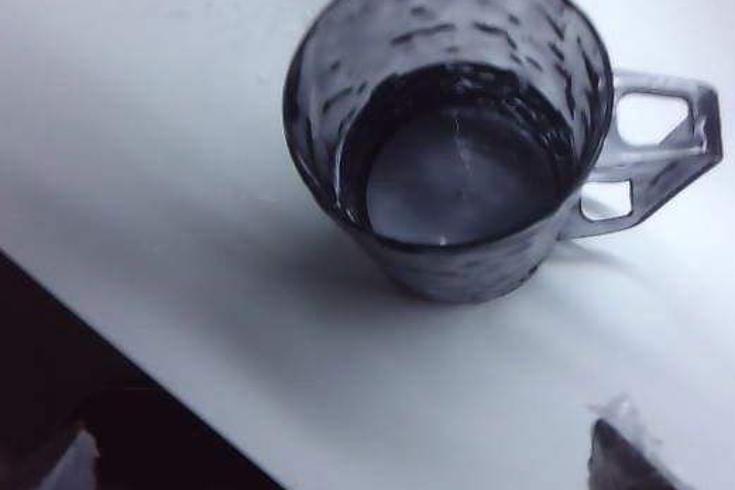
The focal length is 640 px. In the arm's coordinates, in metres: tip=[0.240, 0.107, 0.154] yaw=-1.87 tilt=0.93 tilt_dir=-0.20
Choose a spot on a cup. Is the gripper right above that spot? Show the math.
Cup: at (452, 129)
Going straight down, the gripper lands at: (425, 425)
Gap right in the image ~ 0.009 m
Gap up in the image ~ 0.102 m
Image right, in the arm's axes = (cos(yaw), sin(yaw)) = (cos(-1.87), sin(-1.87)) = (-0.295, -0.956)
Image up, in the arm's axes = (-sin(yaw), cos(yaw)) = (0.956, -0.295)
Move = gap right * image right + gap up * image up = 0.009 * (-0.295, -0.956) + 0.102 * (0.956, -0.295) = (0.095, -0.039) m
Goal = tip + move = (0.240, 0.107) + (0.095, -0.039) = (0.335, 0.068) m
Distance to move = sqrt(0.095**2 + (-0.039)**2) = 0.103 m
Lined up (within 0.02 m)? 0.103 >= 0.02, so no
